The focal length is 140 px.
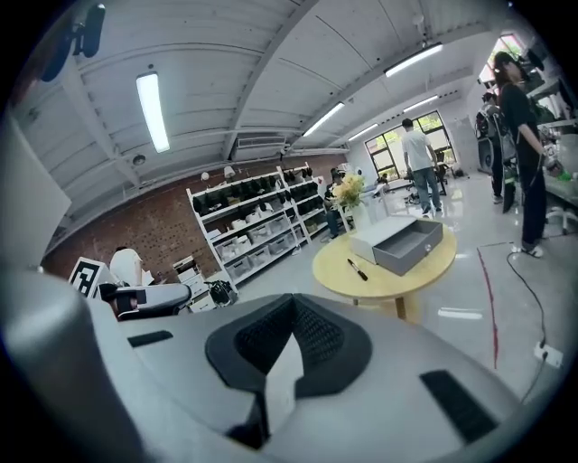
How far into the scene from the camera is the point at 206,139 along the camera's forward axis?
2.13 m

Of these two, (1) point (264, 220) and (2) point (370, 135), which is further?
(2) point (370, 135)

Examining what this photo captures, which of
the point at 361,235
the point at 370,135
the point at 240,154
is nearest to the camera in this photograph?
the point at 361,235

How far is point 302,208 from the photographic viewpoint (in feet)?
10.88

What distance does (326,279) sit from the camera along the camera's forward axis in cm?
44.5

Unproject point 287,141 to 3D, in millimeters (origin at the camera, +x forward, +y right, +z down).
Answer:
(3629, -184, -2567)

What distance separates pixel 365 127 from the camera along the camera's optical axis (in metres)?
3.75

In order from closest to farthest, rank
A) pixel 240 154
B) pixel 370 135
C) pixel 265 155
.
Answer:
1. pixel 240 154
2. pixel 265 155
3. pixel 370 135

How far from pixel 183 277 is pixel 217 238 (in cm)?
89.8

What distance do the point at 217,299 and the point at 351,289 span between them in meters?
2.11

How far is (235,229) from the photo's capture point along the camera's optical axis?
242.7 centimetres

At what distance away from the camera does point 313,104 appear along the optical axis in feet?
7.63

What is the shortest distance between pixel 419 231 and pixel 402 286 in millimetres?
285

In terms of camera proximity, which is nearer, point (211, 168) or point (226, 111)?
point (226, 111)

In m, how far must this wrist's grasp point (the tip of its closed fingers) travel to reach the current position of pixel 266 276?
2.49

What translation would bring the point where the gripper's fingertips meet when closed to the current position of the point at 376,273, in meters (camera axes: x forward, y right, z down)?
(0.254, 0.252, 0.081)

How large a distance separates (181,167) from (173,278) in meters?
2.44

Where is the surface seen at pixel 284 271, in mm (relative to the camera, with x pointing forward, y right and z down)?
(2337, -173, 761)

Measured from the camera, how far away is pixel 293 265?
2.46m

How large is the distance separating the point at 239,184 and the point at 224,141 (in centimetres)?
112.5

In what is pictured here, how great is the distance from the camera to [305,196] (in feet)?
11.31

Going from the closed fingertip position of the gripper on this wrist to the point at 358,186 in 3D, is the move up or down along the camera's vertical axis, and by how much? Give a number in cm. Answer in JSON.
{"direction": "up", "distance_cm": 22.0}

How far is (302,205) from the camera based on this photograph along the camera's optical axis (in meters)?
3.33

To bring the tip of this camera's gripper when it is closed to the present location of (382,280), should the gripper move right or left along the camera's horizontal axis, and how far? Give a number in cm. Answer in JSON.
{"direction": "right", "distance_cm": 24.8}

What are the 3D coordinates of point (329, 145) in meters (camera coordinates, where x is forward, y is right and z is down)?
(4.541, 1.312, -3.104)

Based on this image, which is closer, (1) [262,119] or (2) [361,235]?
(2) [361,235]

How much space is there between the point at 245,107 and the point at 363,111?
3.49 m
